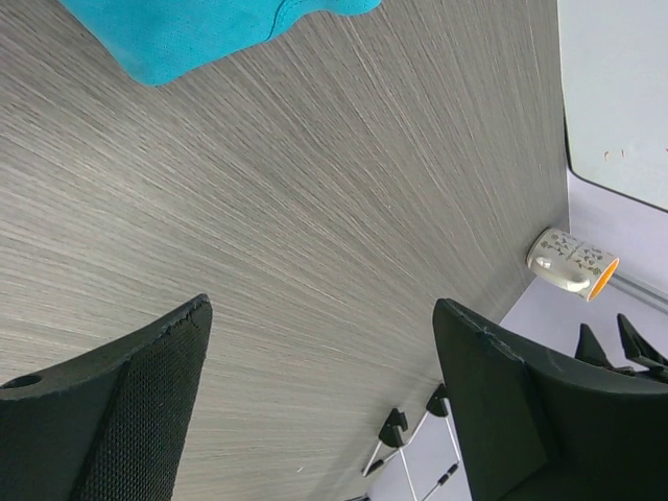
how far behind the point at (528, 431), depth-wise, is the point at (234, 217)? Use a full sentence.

The point at (234, 217) sits deeper in the scene than the point at (528, 431), by 20.0 cm.

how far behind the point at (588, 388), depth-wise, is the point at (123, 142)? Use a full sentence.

The point at (123, 142) sits deeper in the scene than the point at (588, 388), by 14.6 cm.

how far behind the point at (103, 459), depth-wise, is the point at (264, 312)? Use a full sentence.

The point at (264, 312) sits deeper in the scene than the point at (103, 459), by 27.5 cm.

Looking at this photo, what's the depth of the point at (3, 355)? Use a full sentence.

In this image, the depth of the point at (3, 355) is roughly 22.7 cm.

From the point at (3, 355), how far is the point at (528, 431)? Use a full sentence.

From the point at (3, 355) to the point at (528, 431) it is 26.9 cm.

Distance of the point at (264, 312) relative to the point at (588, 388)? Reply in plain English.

Straight-line distance, the point at (588, 388) to the point at (264, 312): 30.6 cm.

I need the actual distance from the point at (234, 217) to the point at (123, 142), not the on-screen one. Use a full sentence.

The point at (234, 217) and the point at (123, 142) sit about 8.8 cm from each other.

